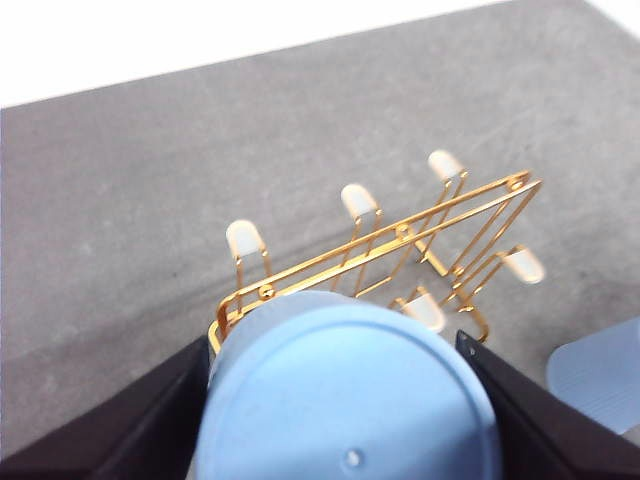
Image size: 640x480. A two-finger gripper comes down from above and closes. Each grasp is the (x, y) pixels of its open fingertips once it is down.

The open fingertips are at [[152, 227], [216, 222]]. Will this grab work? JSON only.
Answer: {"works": false, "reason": "misses"}

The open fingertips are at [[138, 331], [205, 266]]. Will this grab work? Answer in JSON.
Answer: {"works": false, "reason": "misses"}

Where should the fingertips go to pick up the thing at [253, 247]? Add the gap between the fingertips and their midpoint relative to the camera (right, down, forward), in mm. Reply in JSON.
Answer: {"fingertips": [[215, 262], [279, 256]], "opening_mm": 44, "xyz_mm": [-60, 14, 318]}

